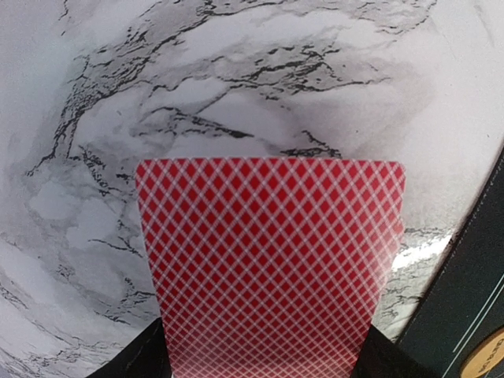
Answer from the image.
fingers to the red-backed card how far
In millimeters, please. 49
